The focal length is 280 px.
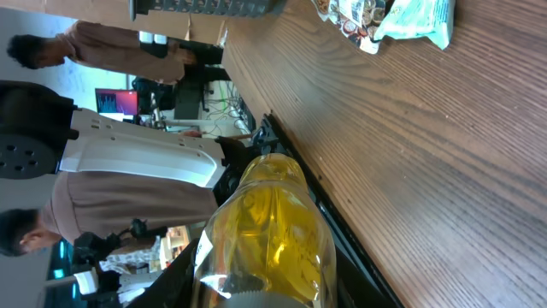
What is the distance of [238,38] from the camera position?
2.610 ft

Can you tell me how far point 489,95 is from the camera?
0.246 meters

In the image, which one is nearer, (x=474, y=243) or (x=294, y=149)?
(x=474, y=243)

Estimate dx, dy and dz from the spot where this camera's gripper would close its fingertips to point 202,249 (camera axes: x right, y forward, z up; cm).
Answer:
(-2.1, -1.0, 0.5)

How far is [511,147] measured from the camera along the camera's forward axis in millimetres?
233

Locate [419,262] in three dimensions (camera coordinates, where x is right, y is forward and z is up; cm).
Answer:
(16.7, 31.0, -12.3)

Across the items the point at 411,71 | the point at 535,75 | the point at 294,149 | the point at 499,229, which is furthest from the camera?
the point at 294,149

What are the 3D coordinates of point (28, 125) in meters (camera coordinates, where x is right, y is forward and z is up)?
(-0.243, 0.274, 0.028)

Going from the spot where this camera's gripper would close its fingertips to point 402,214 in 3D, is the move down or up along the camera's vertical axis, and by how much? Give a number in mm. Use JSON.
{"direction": "down", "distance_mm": 38}

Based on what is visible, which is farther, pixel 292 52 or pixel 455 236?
pixel 292 52

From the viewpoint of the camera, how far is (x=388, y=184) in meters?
0.346

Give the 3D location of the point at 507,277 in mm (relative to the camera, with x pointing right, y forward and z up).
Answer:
(204, 237, -108)

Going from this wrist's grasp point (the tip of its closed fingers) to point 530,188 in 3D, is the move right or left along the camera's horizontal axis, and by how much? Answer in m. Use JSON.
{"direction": "right", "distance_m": 0.211}

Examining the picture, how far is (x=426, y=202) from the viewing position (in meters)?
0.301

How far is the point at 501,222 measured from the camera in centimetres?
24.1

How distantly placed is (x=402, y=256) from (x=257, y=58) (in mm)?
534

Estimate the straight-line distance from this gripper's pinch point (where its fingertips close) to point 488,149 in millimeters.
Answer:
252

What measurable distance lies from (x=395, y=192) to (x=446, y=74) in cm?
14.4

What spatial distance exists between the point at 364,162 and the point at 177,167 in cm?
26.2

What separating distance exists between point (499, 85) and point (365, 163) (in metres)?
0.172

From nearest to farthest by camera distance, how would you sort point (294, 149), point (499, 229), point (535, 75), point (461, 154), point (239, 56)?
point (535, 75), point (499, 229), point (461, 154), point (294, 149), point (239, 56)

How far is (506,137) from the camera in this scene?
0.236 meters

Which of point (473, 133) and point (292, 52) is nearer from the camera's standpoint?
point (473, 133)

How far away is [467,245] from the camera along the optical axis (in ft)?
0.868

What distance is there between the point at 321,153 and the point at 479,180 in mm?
235

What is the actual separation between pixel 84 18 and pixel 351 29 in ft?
2.346

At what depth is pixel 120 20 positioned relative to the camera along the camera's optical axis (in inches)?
29.16
